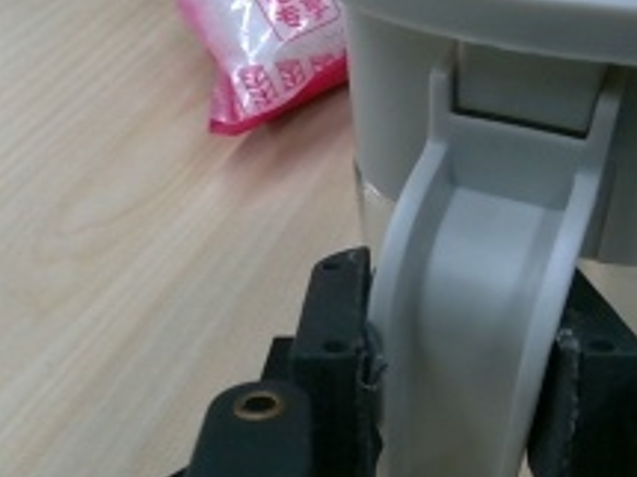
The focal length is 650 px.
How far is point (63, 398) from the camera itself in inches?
6.92

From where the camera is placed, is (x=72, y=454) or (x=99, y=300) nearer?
(x=72, y=454)

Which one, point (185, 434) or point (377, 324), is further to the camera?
point (185, 434)

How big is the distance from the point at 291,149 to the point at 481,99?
0.545 ft

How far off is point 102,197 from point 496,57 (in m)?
0.186

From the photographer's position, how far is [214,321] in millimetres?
187

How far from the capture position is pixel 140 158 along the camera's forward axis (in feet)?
0.806

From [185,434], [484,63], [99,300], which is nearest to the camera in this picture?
[484,63]

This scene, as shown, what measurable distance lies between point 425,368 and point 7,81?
0.270 metres

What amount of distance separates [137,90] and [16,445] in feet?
0.521

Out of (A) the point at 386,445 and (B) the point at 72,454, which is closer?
(A) the point at 386,445

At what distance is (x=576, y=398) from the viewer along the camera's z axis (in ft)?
0.232

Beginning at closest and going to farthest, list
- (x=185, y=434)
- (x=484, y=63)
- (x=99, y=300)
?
(x=484, y=63) < (x=185, y=434) < (x=99, y=300)

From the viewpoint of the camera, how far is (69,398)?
0.175m

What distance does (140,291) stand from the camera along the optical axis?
19.9 cm

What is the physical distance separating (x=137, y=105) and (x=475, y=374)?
0.223 m

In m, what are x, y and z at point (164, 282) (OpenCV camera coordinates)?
(-0.046, 0.014, 0.200)

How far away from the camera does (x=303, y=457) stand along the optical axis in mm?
62

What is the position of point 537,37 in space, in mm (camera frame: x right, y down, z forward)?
(22, -20, 63)

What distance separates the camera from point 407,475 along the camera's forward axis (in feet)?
0.295

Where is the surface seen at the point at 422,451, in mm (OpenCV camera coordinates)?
(15, 30, 88)

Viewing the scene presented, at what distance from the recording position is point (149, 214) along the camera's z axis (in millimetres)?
223
